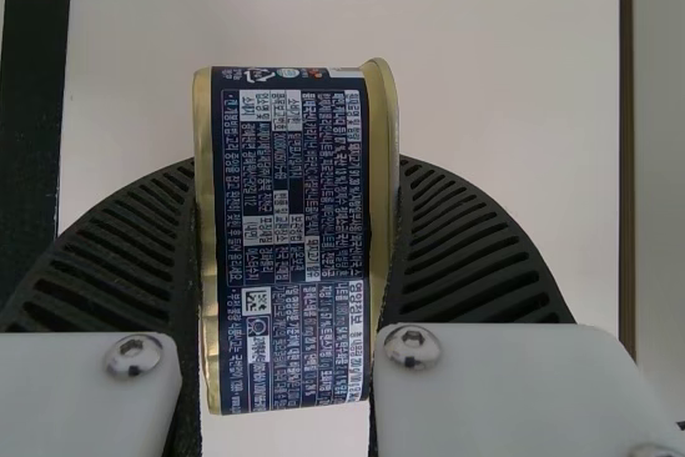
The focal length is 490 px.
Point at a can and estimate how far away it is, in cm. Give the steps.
Position in the image: (293, 261)
Edges: (293, 68), (304, 406)
Span in the image = sqrt((304 - 293)^2 + (406 - 68)^2) = 338 px
Actual span ≈ 7.7 cm
Distance from the camera = focal length * actual span / span in the image = 490 * 7.7 / 338 = 11.2 cm
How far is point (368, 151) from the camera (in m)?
0.110
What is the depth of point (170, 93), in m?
0.224
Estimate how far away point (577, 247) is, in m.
0.295
